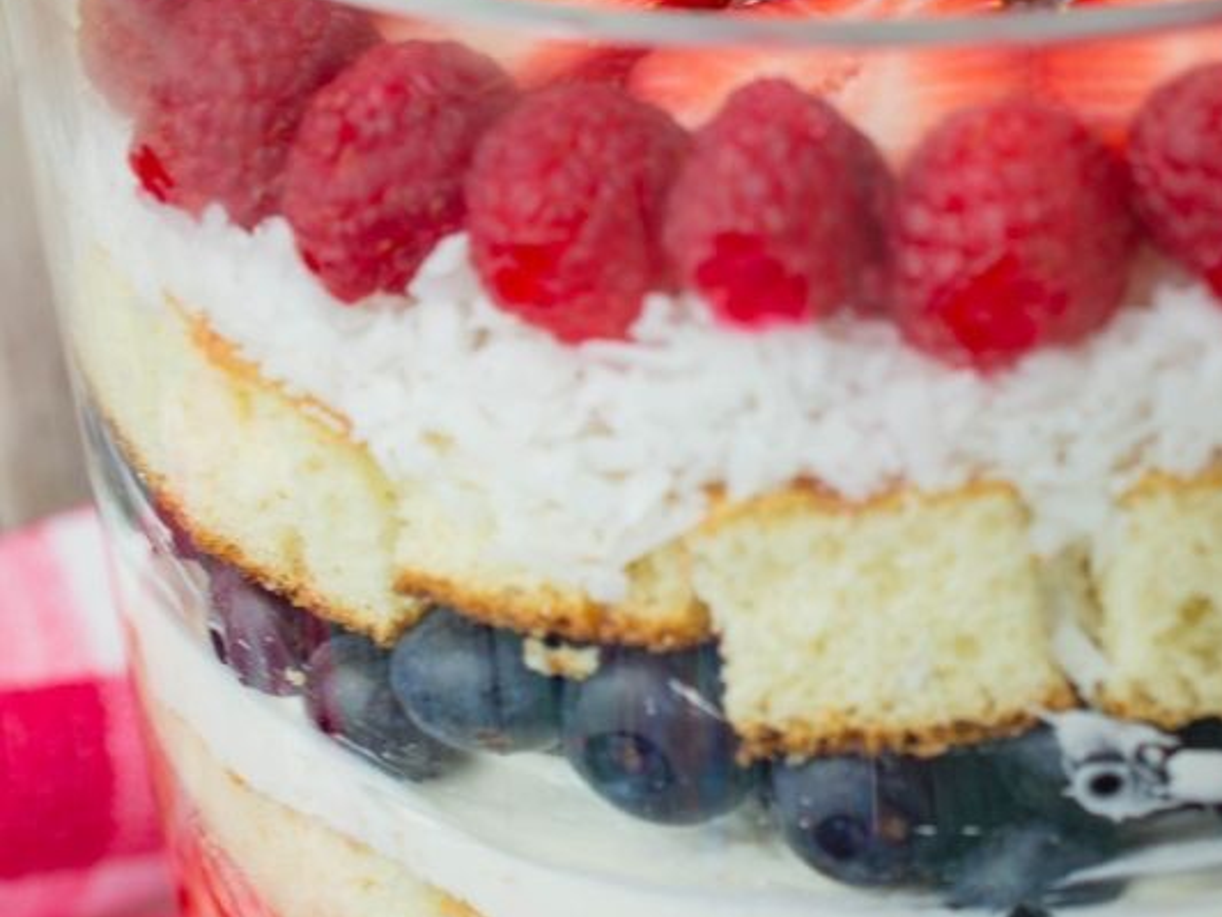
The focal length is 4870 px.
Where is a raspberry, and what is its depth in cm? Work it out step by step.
Location: (1009, 233)
Edges: (949, 359), (1064, 111)
Span in pixels = √((1064 - 949)² + (359 - 111)²) = 273 px
Actual span ≈ 2.1 cm
Depth = focal length · actual span / span in pixels = 4870 · 2.1 / 273 = 37.5 cm
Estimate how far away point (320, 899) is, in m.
0.44
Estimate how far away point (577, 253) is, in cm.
38.9
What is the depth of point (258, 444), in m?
0.42
